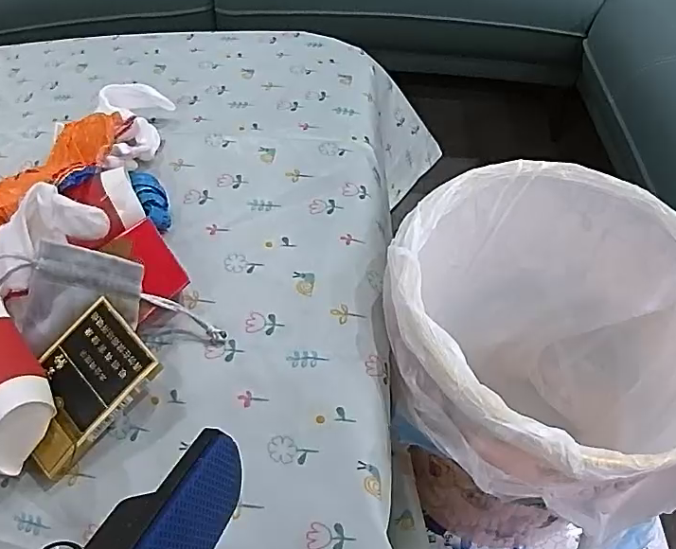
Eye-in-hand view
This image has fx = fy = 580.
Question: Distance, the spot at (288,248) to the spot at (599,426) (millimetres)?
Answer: 329mm.

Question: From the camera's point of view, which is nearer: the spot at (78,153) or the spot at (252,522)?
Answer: The spot at (252,522).

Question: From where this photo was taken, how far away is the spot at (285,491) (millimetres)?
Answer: 289mm.

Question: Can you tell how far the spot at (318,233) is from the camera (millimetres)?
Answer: 406mm.

